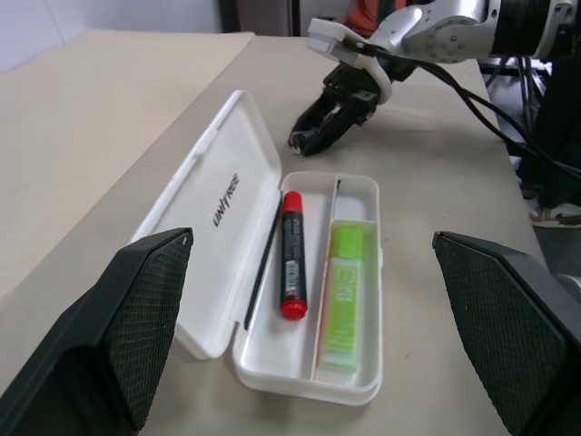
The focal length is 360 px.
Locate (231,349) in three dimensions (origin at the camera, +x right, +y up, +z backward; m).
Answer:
(-0.035, -0.077, -0.212)

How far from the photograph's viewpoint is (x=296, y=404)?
0.189 metres

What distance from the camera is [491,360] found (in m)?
0.074

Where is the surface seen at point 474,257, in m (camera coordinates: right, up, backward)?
(0.043, -0.009, -0.082)

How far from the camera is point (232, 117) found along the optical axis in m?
0.269

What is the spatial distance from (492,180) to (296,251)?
0.665 ft

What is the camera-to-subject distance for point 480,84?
0.446m

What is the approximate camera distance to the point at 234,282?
24.3 cm

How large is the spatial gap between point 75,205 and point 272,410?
267 mm

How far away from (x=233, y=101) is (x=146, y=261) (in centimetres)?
21.8

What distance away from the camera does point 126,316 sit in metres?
0.063

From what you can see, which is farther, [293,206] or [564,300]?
[293,206]

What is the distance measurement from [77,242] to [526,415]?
32.1 centimetres

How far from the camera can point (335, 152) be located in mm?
370

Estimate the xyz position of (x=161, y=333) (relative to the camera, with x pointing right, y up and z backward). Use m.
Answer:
(-0.028, -0.025, -0.078)

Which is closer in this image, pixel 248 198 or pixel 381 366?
pixel 381 366

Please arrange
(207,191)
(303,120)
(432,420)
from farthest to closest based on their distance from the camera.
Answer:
(303,120) > (207,191) > (432,420)

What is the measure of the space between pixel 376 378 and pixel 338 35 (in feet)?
0.896

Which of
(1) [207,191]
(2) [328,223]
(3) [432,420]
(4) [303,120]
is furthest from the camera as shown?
(4) [303,120]

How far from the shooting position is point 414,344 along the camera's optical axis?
0.206m

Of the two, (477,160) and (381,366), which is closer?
(381,366)

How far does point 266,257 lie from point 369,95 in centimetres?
18.8

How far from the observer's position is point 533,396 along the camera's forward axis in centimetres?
6.3
